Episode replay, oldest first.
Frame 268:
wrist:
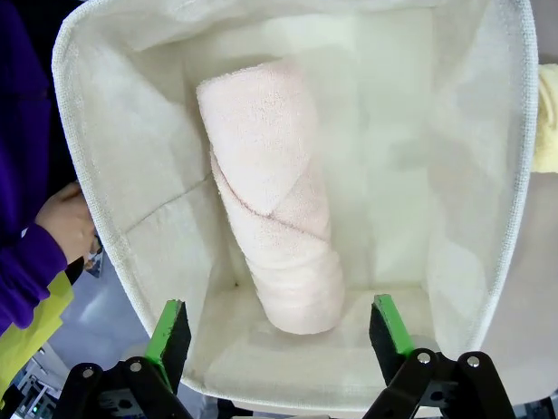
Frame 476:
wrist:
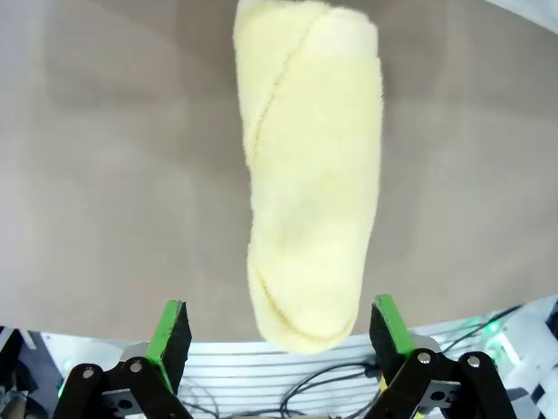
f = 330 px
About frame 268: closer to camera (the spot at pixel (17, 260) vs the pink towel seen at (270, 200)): the pink towel seen at (270, 200)
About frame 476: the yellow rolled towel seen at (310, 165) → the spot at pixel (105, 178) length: 0.157 metres
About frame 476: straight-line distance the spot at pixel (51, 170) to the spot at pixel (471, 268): 0.389 metres
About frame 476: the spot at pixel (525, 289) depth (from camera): 0.316 metres
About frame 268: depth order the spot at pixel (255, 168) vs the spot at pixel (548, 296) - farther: the spot at pixel (548, 296)
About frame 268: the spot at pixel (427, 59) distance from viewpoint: 0.207 metres
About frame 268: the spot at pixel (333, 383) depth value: 0.228 metres
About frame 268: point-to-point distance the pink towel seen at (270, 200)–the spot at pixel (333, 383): 0.148 metres
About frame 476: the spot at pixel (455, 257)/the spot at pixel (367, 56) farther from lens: the spot at pixel (455, 257)
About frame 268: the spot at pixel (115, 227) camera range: 0.180 metres
